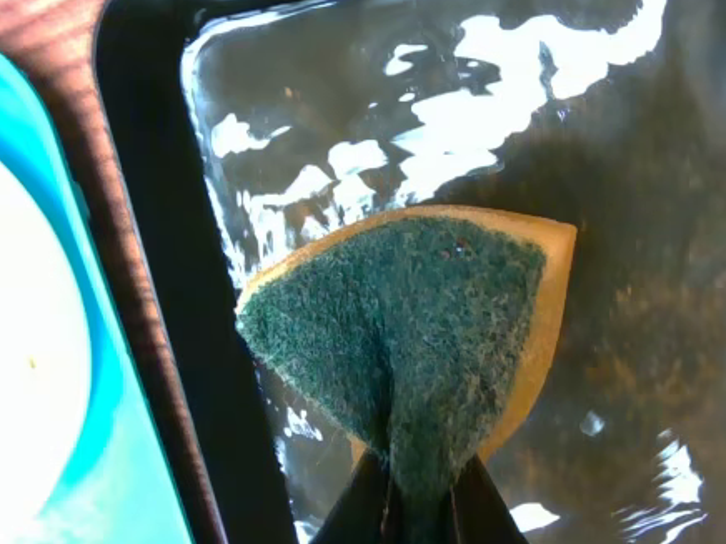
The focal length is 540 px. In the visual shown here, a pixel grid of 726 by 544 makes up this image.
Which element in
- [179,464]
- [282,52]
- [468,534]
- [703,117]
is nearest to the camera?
[468,534]

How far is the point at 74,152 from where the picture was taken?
0.20 m

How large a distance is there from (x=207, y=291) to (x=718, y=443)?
0.17 metres

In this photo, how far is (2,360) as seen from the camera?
226 millimetres

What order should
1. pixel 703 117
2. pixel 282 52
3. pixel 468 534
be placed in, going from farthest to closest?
1. pixel 282 52
2. pixel 703 117
3. pixel 468 534

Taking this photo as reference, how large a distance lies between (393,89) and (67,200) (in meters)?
0.11

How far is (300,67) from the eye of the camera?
0.17 m

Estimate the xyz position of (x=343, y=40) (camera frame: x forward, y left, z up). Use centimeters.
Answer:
(16.7, 0.6, 7.1)

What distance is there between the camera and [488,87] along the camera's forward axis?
159 mm

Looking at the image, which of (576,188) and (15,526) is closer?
(576,188)

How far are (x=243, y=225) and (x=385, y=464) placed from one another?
12.4cm

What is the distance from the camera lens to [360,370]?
0.296ft

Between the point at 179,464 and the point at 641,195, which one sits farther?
the point at 179,464

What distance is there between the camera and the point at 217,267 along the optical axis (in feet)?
0.61

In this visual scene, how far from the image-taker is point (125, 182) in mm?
153

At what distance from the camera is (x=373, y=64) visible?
16.6cm

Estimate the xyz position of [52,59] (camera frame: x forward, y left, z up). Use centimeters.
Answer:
(19.9, 10.8, 7.5)

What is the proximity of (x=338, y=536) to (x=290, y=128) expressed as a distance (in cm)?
14.0

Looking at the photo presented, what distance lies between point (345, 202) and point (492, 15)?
0.07m

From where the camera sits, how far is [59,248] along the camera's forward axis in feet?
0.68

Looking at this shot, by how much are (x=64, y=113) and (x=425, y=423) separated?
0.604ft

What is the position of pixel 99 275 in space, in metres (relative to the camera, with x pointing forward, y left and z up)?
(0.192, 0.089, -0.001)

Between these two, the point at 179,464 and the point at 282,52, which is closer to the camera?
the point at 282,52
